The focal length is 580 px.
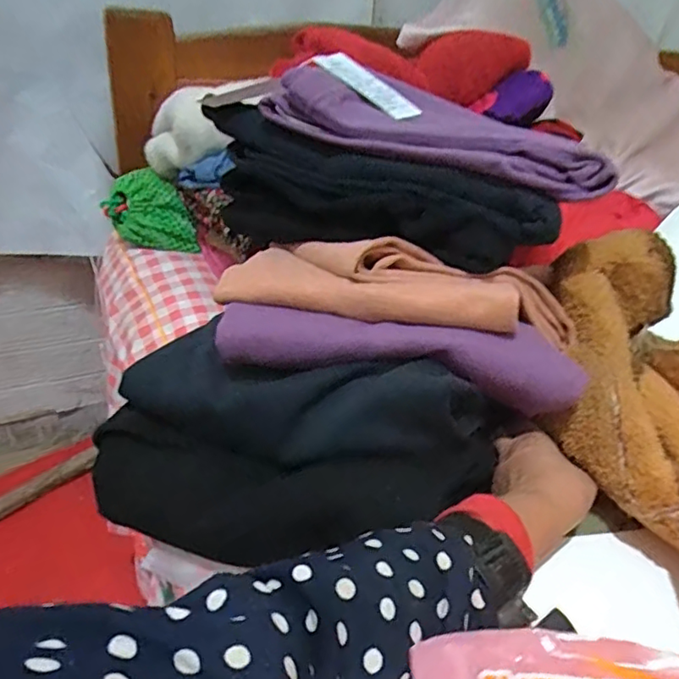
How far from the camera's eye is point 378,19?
1023mm

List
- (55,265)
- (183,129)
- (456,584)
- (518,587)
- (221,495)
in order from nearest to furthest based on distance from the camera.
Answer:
(456,584) < (518,587) < (221,495) < (183,129) < (55,265)

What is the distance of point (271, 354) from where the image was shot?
437 mm

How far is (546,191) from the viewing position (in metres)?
0.444

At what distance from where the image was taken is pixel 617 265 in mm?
505

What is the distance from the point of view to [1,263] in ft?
3.029

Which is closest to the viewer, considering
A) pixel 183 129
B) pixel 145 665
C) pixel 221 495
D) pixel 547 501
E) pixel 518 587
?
pixel 145 665

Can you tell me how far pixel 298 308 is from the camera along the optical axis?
1.438 ft

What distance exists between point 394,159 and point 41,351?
0.822 m

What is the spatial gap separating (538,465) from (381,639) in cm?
21.8

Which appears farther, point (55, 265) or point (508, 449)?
point (55, 265)

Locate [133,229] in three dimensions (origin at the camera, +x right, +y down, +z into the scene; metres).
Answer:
(-0.269, -0.144, 0.757)

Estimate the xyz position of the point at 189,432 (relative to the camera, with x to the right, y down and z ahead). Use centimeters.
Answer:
(-11.8, 7.3, 45.5)

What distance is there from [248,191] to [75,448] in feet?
2.538

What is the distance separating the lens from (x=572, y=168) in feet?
1.424

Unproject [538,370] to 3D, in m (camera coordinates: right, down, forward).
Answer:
(0.145, 0.023, 0.423)

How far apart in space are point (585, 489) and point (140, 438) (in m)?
0.345

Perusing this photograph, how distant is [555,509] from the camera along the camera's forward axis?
391 millimetres

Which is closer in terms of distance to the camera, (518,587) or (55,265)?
(518,587)

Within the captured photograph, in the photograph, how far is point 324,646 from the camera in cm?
24.0

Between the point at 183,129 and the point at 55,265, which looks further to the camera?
the point at 55,265

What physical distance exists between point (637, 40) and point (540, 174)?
2.583 ft

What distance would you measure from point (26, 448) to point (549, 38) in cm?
118.6
